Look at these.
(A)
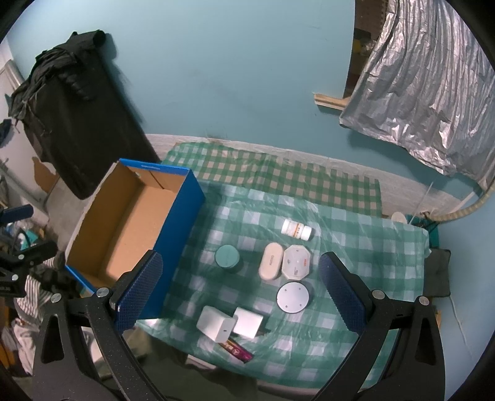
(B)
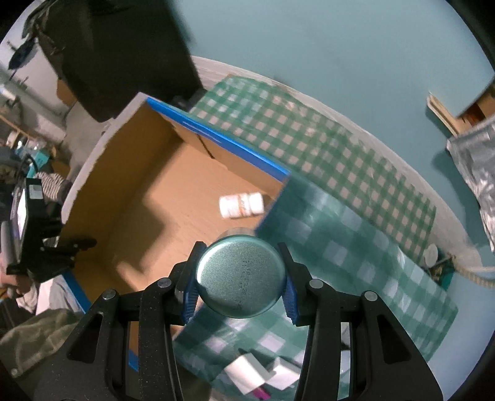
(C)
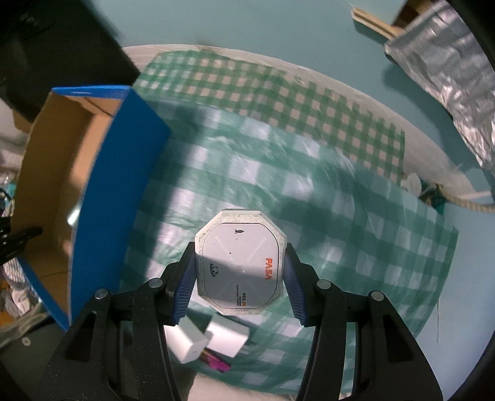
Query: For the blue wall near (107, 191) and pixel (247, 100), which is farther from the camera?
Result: pixel (247, 100)
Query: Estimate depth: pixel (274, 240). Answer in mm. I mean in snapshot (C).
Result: 103 millimeters
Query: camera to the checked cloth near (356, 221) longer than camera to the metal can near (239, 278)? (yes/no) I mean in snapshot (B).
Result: yes
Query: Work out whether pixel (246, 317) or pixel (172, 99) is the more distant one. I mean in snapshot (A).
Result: pixel (172, 99)
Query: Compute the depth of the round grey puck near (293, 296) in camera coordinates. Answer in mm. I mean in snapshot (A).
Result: 292 millimeters
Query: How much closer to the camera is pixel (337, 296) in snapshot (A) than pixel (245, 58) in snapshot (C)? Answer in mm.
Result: 500 millimeters
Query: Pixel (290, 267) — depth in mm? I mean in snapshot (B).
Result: 86 millimeters
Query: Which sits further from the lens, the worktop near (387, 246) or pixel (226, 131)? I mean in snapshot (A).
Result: pixel (226, 131)
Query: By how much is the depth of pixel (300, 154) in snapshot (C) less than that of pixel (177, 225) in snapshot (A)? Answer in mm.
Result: 115 millimeters
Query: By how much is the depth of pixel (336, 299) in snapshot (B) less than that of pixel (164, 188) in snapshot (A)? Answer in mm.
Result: 415 millimeters
